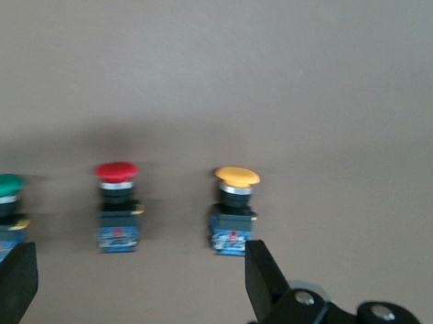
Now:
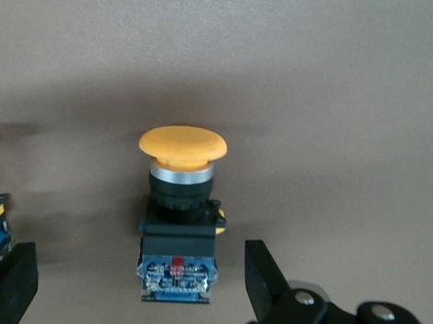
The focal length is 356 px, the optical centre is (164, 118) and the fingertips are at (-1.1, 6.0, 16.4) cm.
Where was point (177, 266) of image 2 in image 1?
[233, 236]
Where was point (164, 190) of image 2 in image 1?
[228, 197]
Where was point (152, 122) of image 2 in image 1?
[219, 163]
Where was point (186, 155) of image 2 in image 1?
[241, 180]
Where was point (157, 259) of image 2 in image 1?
[224, 232]
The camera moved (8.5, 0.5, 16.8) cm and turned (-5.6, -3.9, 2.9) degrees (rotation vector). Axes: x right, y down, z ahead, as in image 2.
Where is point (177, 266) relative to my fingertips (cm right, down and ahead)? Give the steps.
In image 1: (233, 236)
Lens distortion: small
Without the rotation = (233, 236) rotated by (5.6, 3.9, -2.9) degrees = (261, 196)
Parallax in x = 261 - 177 = 84 px
Pixels from centre = 261 - 164 = 97 px
Depth = (focal length * move right - pixels from centre * move ahead) / parallax = (356 * 8.5 - 97 * 16.8) / 84 = (3026 - 1629.6) / 84 = 1396.4 / 84 = 16.6 cm
Right of the camera = (x - centre x) * depth / focal length = (177 - 164) * 16.6 / 356 = 0.6 cm
Down from the camera = (y - centre y) * depth / focal length = (266 - 118) * 16.6 / 356 = 6.9 cm
From the fingertips = (right, down, depth) - fingertips = (0.6, 6.9, 16.6) - (-1.1, 6.0, 16.4) = (1.7, 0.9, 0.2) cm
Between the fingers? maybe
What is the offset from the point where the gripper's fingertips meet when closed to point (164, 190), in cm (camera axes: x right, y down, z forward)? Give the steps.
In image 1: (228, 197)
Lens distortion: small
Without the rotation = (228, 197) rotated by (5.6, 3.9, -2.9) degrees = (255, 158)
Parallax in x = 255 - 164 = 91 px
Pixels from centre = 255 - 164 = 91 px
Depth = (focal length * move right - pixels from centre * move ahead) / parallax = (356 * 8.5 - 91 * 16.8) / 91 = (3026 - 1528.8) / 91 = 1497.2 / 91 = 16.5 cm
Right of the camera = (x - centre x) * depth / focal length = (164 - 164) * 16.5 / 356 = 0.0 cm
Down from the camera = (y - centre y) * depth / focal length = (190 - 118) * 16.5 / 356 = 3.3 cm
From the fingertips = (right, down, depth) - fingertips = (0.0, 3.3, 16.5) - (-1.1, 6.0, 16.4) = (1.1, -2.7, 0.1) cm
Between the fingers? no
